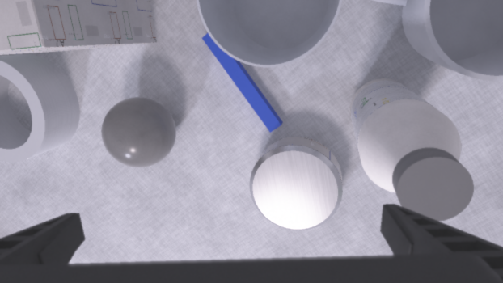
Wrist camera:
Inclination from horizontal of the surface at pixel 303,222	0 degrees
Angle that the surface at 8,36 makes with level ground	0 degrees
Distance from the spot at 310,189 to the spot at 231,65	132mm
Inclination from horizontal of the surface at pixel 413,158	90 degrees
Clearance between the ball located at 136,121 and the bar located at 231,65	67mm
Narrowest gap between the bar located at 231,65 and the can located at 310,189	11mm
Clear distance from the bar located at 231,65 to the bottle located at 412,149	62mm
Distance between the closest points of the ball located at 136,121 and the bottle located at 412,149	161mm
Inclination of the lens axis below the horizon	68 degrees
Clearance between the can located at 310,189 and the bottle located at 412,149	32mm
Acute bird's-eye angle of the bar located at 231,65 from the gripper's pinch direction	55 degrees
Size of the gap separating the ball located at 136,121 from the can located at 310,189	79mm
